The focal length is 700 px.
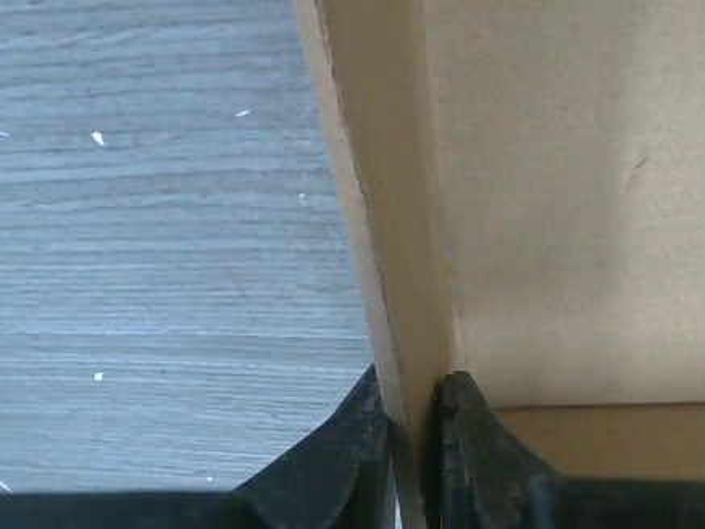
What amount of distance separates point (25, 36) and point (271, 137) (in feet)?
0.189

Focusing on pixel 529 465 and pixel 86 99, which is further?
pixel 86 99

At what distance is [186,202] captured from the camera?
17.3cm

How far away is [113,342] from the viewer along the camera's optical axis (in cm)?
19.9

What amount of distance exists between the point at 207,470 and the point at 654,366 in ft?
0.444

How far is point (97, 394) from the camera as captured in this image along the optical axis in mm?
211

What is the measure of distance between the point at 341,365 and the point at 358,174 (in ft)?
0.272

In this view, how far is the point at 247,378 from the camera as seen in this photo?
0.195 meters

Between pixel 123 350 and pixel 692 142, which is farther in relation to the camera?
pixel 123 350

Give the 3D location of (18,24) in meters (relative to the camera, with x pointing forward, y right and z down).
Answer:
(0.161, -0.072, -0.052)

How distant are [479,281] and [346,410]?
0.189 ft

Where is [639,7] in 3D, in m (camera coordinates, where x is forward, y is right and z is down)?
(0.127, 0.053, -0.048)

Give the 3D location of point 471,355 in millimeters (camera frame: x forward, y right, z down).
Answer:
(168, 29, 22)

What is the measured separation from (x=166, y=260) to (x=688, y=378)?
0.434 ft

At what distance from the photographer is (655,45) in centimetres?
12.9

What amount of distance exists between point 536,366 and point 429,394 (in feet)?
0.147

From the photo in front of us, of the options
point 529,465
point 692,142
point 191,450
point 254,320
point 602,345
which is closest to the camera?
point 529,465

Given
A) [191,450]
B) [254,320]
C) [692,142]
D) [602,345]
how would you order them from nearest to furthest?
[692,142]
[602,345]
[254,320]
[191,450]

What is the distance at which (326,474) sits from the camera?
0.086m

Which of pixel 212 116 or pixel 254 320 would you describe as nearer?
pixel 212 116

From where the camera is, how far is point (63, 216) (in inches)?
7.20

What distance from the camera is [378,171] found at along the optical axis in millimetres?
121

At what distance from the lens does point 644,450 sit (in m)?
0.155
